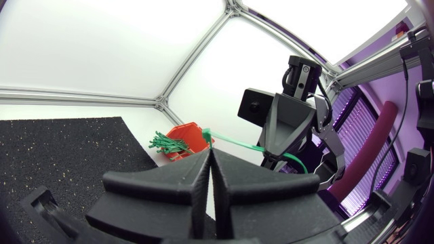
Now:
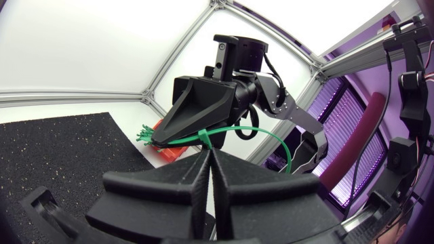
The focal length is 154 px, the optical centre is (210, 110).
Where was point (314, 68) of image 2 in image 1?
[329, 77]
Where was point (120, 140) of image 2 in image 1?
[132, 146]
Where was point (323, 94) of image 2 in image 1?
[336, 104]
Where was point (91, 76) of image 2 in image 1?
[105, 79]
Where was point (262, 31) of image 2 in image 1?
[277, 39]
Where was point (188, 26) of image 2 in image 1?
[204, 33]
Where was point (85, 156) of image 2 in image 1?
[94, 160]
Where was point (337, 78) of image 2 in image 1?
[350, 88]
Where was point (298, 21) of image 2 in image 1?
[313, 29]
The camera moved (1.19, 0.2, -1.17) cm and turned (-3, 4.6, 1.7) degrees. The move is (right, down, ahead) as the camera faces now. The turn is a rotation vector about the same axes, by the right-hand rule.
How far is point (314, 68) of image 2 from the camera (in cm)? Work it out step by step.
Match in image 1: (329, 77)
Lens distortion: too large to triangulate
Depth by eye ~ 64.7 cm
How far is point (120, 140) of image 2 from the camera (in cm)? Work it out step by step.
Match in image 1: (132, 146)
Lens distortion: too large to triangulate
Depth by eye ~ 46.9 cm
